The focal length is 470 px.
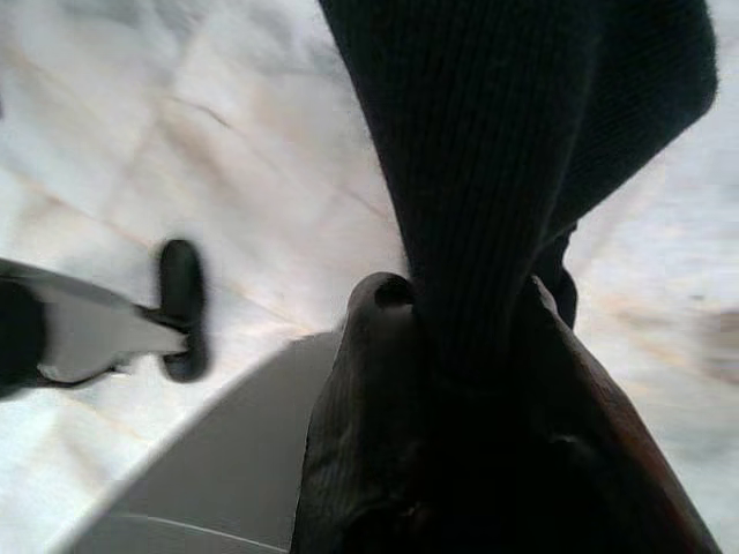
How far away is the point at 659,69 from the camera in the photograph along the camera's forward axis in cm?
7.0

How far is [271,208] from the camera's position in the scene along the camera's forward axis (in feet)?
1.973

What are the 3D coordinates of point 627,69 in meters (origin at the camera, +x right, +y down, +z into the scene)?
(0.038, -0.030, 0.069)

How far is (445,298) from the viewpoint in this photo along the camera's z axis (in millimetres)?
61

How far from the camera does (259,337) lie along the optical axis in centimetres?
61.7

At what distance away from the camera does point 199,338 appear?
61.0 cm

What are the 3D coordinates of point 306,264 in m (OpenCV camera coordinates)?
(-0.084, -0.012, 0.600)

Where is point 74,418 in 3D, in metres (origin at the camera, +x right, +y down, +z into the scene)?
(-0.421, 0.204, 0.660)

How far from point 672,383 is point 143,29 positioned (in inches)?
31.80

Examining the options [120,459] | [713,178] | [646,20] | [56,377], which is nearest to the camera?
[646,20]

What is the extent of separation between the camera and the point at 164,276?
0.575 meters

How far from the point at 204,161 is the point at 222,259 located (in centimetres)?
12.8

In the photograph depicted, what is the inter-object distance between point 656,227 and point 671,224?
0.018 m

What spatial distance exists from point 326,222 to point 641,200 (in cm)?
38.6

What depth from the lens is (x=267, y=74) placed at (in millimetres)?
595

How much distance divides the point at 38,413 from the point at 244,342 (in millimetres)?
329

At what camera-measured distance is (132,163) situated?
2.021 ft

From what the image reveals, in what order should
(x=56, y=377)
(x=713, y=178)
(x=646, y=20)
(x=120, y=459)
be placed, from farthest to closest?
(x=120, y=459), (x=713, y=178), (x=56, y=377), (x=646, y=20)

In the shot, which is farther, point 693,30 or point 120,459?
point 120,459

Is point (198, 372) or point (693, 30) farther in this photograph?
point (198, 372)

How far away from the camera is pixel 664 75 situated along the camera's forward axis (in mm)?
71

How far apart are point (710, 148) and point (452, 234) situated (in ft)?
2.145

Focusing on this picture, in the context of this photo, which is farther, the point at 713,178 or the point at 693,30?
the point at 713,178
